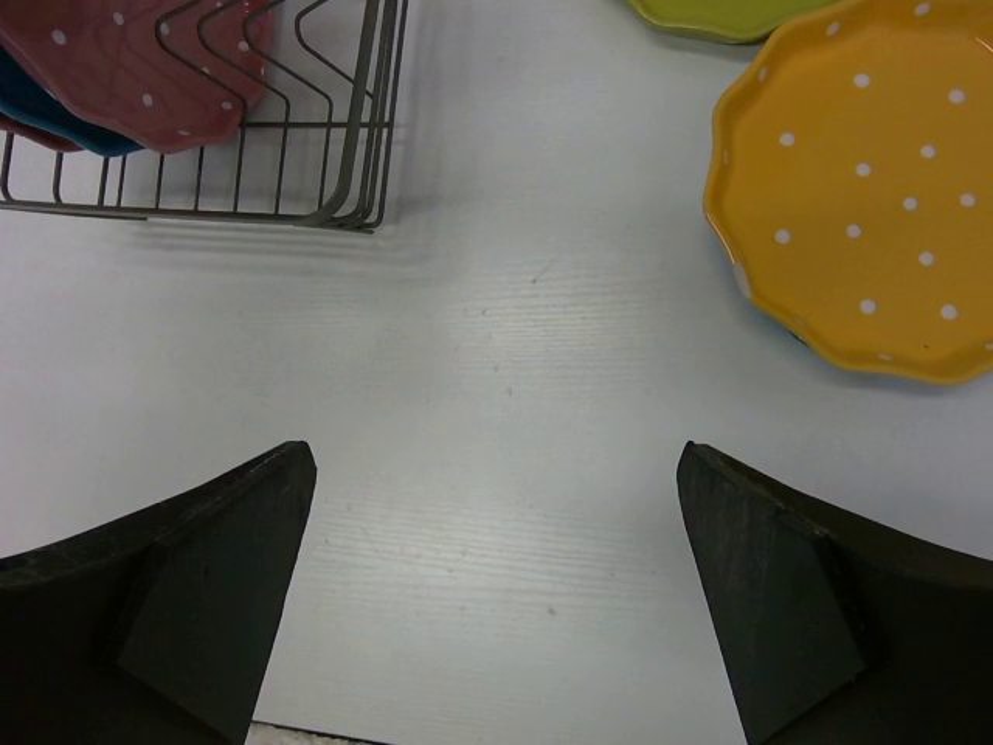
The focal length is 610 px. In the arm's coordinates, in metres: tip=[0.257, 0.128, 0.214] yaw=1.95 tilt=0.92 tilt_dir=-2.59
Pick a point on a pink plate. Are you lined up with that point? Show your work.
Pink plate: pixel (95, 53)
Going straight down, the gripper lands at: (574, 421)
Offset right in the picture ≈ -0.223 m
Offset up in the picture ≈ 0.184 m
Picture right, in the arm's axes = (cos(yaw), sin(yaw)) = (cos(1.95), sin(1.95)) = (-0.370, 0.929)
Picture up, in the arm's axes = (-sin(yaw), cos(yaw)) = (-0.929, -0.370)
Move = offset right · picture right + offset up · picture up = -0.223 · (-0.370, 0.929) + 0.184 · (-0.929, -0.370) = (-0.088, -0.275) m
Goal = tip + move = (0.257, 0.128) + (-0.088, -0.275) = (0.169, -0.147) m
Distance to move = √((-0.088)² + (-0.275)²) = 0.289 m
Lined up (within 0.02 m)? 0.289 ≥ 0.02, so no
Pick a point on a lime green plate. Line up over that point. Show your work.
Lime green plate: pixel (719, 27)
Going straight down, the gripper lands at: (574, 421)
Offset right in the picture ≈ 0.084 m
Offset up in the picture ≈ 0.218 m
Picture right, in the arm's axes = (cos(yaw), sin(yaw)) = (cos(1.95), sin(1.95)) = (-0.370, 0.929)
Picture up, in the arm's axes = (-sin(yaw), cos(yaw)) = (-0.929, -0.370)
Move = offset right · picture right + offset up · picture up = 0.084 · (-0.370, 0.929) + 0.218 · (-0.929, -0.370) = (-0.234, -0.003) m
Goal = tip + move = (0.257, 0.128) + (-0.234, -0.003) = (0.023, 0.125) m
Distance to move = √((-0.234)² + (-0.003)²) = 0.234 m
Already lined up (within 0.02 m)? 0.234 ≥ 0.02, so no
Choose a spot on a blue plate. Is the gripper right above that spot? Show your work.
Blue plate: pixel (25, 101)
Going straight down, the gripper lands at: (574, 421)
Offset right in the picture ≈ -0.254 m
Offset up in the picture ≈ 0.159 m
Picture right, in the arm's axes = (cos(yaw), sin(yaw)) = (cos(1.95), sin(1.95)) = (-0.370, 0.929)
Picture up, in the arm's axes = (-sin(yaw), cos(yaw)) = (-0.929, -0.370)
Move = offset right · picture right + offset up · picture up = -0.254 · (-0.370, 0.929) + 0.159 · (-0.929, -0.370) = (-0.054, -0.295) m
Goal = tip + move = (0.257, 0.128) + (-0.054, -0.295) = (0.203, -0.167) m
Distance to move = √((-0.054)² + (-0.295)²) = 0.300 m
Lined up (within 0.02 m)? 0.300 ≥ 0.02, so no
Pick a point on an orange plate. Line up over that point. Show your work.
Orange plate: pixel (849, 197)
Going straight down, the gripper lands at: (574, 421)
Offset right in the picture ≈ 0.141 m
Offset up in the picture ≈ 0.113 m
Picture right, in the arm's axes = (cos(yaw), sin(yaw)) = (cos(1.95), sin(1.95)) = (-0.370, 0.929)
Picture up, in the arm's axes = (-sin(yaw), cos(yaw)) = (-0.929, -0.370)
Move = offset right · picture right + offset up · picture up = 0.141 · (-0.370, 0.929) + 0.113 · (-0.929, -0.370) = (-0.157, 0.089) m
Goal = tip + move = (0.257, 0.128) + (-0.157, 0.089) = (0.100, 0.217) m
Distance to move = √((-0.157)² + 0.089²) = 0.180 m
Already lined up (within 0.02 m)? 0.180 ≥ 0.02, so no
